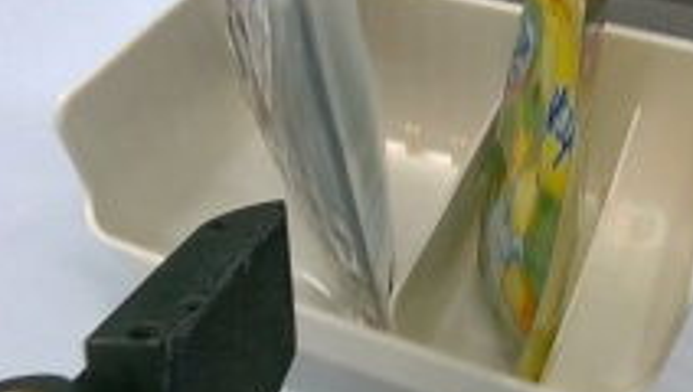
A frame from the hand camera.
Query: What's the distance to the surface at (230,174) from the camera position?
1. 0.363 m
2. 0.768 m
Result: 1
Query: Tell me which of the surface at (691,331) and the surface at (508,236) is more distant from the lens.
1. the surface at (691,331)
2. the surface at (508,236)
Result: 1
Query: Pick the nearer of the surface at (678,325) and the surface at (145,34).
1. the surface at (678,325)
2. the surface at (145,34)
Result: 1
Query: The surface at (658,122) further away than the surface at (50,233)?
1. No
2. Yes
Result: 1
